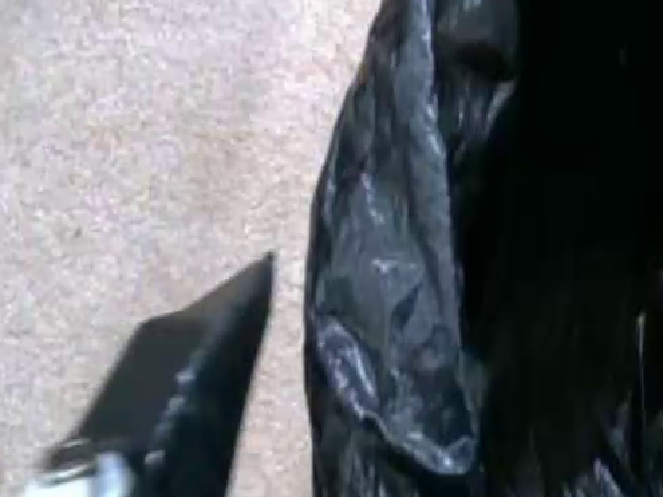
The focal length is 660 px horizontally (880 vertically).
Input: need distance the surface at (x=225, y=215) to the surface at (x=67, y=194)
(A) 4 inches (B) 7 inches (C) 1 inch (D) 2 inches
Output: (A)
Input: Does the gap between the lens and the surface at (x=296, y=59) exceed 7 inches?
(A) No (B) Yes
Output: (B)
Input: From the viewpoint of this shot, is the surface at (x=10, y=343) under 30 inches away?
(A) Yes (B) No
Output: (A)
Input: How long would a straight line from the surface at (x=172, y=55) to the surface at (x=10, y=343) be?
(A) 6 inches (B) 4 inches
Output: (A)
